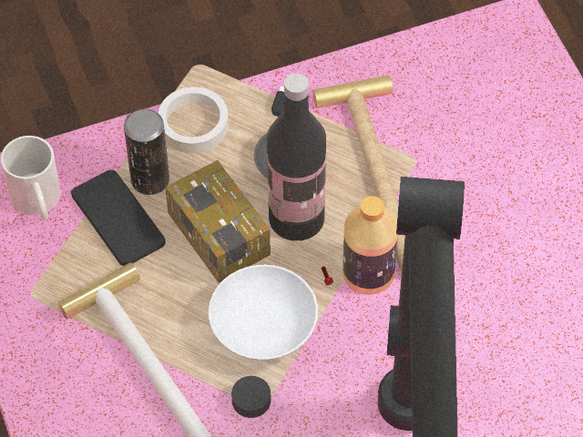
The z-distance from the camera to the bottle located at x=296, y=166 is 2.40 metres.
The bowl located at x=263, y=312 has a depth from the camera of 2.48 metres.
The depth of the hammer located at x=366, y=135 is 2.61 metres.
